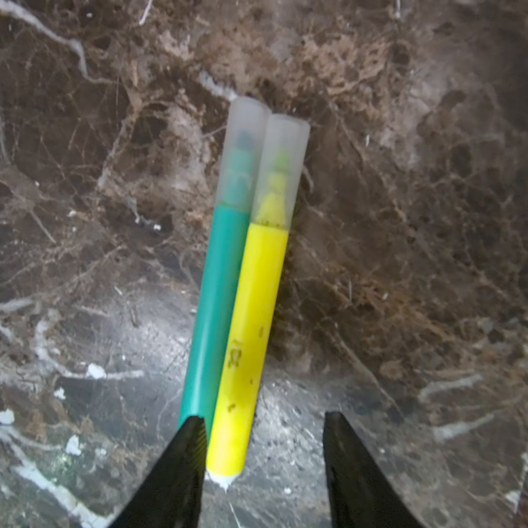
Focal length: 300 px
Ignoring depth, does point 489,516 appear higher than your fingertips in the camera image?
no

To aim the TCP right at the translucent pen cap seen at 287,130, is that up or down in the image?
up

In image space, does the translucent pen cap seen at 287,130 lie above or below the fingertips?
above

